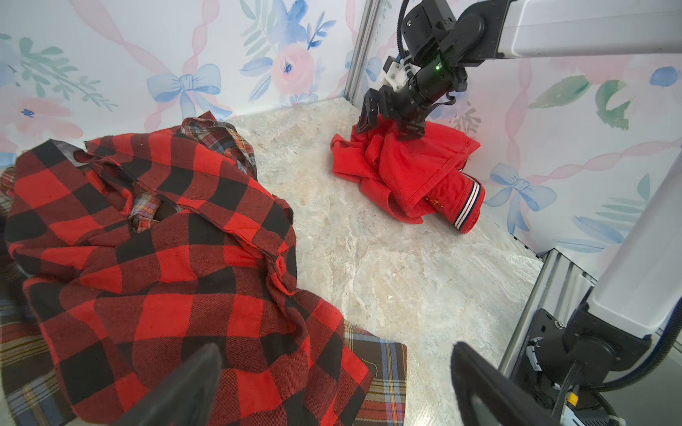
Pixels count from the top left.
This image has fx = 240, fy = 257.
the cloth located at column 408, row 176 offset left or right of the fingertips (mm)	right 153
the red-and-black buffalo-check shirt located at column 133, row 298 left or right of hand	left
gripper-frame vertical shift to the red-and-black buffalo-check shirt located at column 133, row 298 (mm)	down 74
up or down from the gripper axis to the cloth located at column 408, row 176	down
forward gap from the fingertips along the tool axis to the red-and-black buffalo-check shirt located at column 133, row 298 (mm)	108
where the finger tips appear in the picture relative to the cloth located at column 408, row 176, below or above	below
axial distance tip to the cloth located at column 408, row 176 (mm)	402
